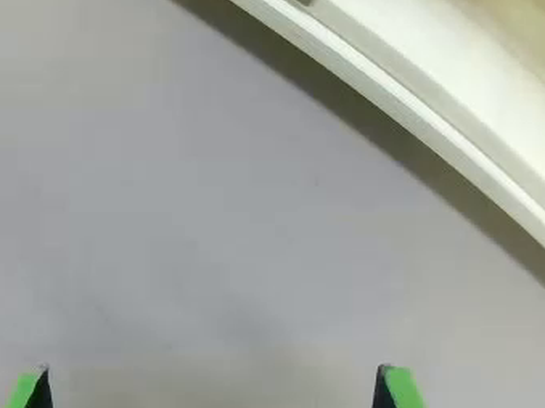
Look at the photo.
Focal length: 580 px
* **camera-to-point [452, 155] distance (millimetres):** 250
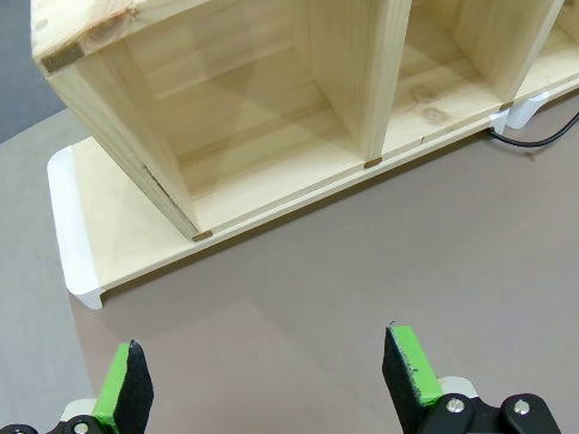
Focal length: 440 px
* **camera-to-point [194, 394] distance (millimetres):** 438
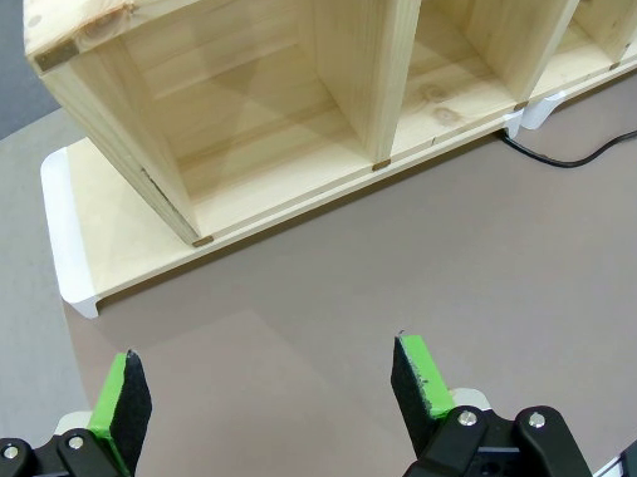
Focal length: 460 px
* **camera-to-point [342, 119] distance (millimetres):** 466
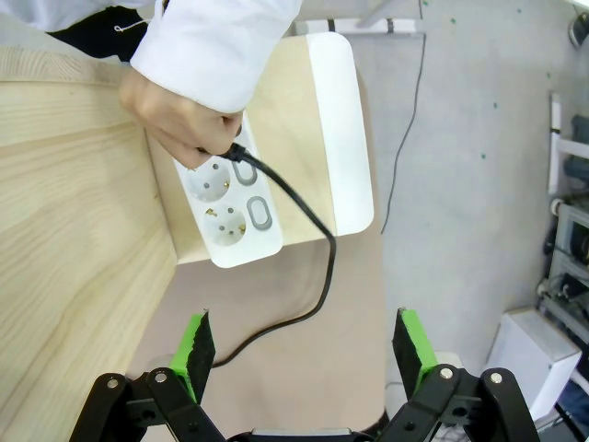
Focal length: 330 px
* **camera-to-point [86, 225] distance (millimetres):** 173
